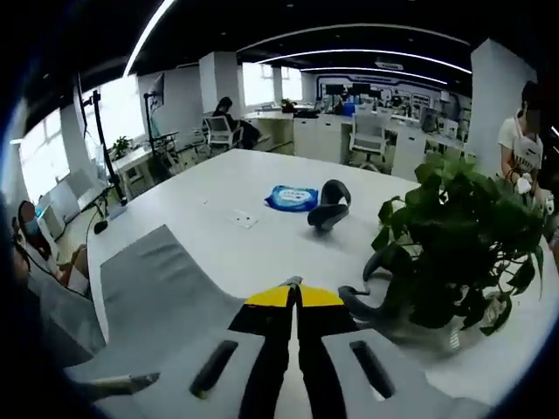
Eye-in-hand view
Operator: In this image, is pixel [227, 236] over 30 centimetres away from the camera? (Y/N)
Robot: Y.
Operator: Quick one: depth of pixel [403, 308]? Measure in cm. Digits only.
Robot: 22.5
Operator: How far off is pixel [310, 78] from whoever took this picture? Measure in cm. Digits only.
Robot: 626.4
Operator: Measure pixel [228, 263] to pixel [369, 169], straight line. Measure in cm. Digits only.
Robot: 257.5
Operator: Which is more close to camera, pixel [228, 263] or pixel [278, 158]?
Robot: pixel [228, 263]
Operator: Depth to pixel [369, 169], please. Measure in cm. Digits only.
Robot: 253.6
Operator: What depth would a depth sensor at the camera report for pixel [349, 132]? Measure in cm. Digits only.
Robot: 261.4
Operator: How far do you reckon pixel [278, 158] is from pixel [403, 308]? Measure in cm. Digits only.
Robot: 97.3
